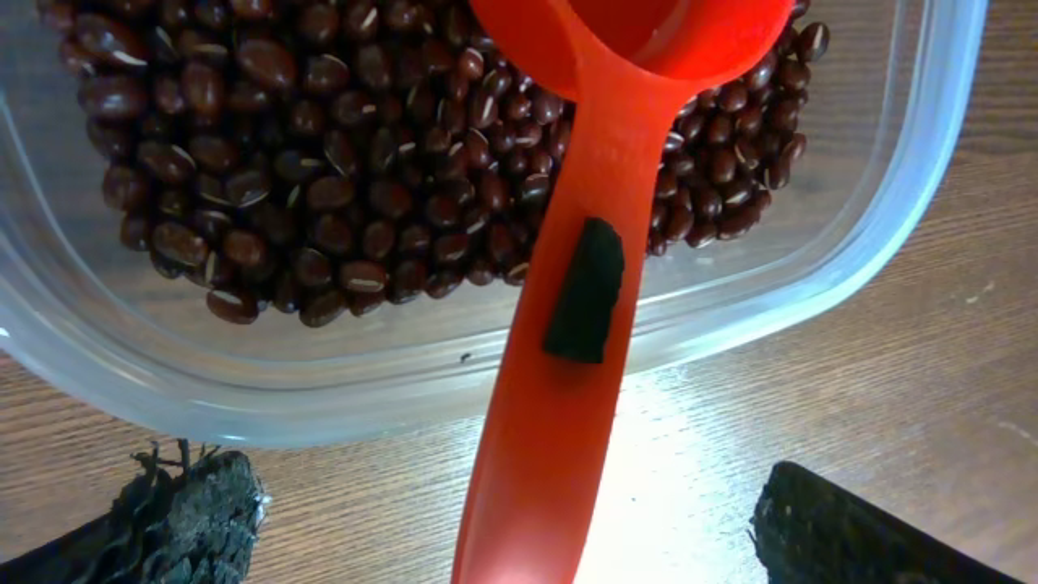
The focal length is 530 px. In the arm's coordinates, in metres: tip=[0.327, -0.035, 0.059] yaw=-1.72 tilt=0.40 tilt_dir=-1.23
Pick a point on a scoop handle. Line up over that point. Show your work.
Scoop handle: at (536, 455)
Spot straight below the gripper: (513, 484)
Error right in the image: about -0.005 m (measured in the arm's xy plane; from this camera angle, the point appears right of the landing spot)
Error up in the image: about 0.018 m
Image right, in the arm's axes = (cos(yaw), sin(yaw)) = (cos(-1.72), sin(-1.72)) = (-0.149, -0.989)
Image up, in the arm's axes = (-sin(yaw), cos(yaw)) = (0.989, -0.149)
Move = error right * image right + error up * image up = -0.005 * (-0.149, -0.989) + 0.018 * (0.989, -0.149) = (0.019, 0.002) m
Goal = tip + move = (0.327, -0.035) + (0.019, 0.002) = (0.346, -0.033) m
Length of the move = sqrt(0.019^2 + 0.002^2) = 0.019 m
Lined up already (within 0.02 m)? 0.019 < 0.02, so yes
